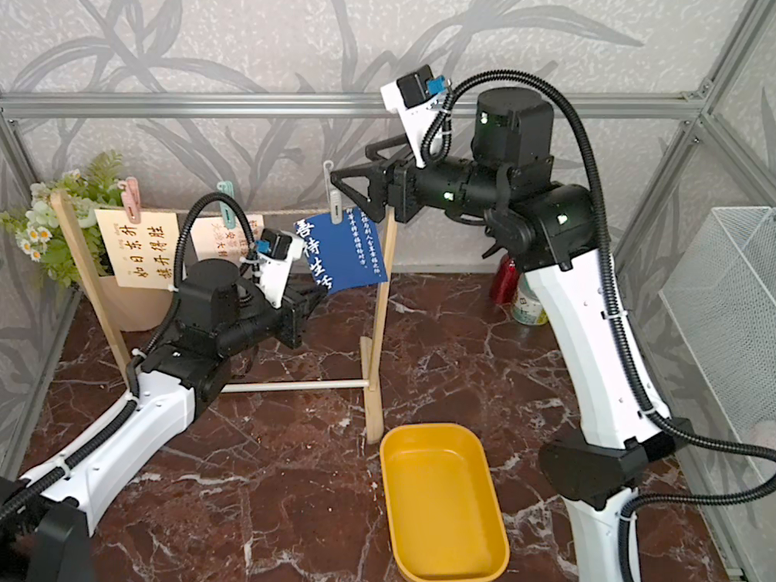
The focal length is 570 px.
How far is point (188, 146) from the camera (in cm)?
104.1
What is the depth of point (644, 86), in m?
0.960
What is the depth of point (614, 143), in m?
1.044
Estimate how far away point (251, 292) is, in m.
0.754
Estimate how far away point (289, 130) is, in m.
1.020
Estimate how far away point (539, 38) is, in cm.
90.1
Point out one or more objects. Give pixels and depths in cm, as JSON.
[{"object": "yellow plastic tray", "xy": [441, 466], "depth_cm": 94.5}]
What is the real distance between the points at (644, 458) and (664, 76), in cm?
74.2
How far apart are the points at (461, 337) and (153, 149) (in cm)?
68.6
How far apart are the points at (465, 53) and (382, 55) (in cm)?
13.5
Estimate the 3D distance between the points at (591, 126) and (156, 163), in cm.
79.7
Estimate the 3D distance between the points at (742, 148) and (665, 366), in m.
0.421
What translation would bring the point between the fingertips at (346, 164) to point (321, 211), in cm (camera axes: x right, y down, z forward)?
-3.0, 5.2, 2.5
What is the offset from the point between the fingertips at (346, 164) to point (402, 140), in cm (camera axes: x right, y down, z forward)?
6.4, -2.3, -1.3
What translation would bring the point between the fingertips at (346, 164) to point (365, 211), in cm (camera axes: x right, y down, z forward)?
1.8, 6.4, -4.5
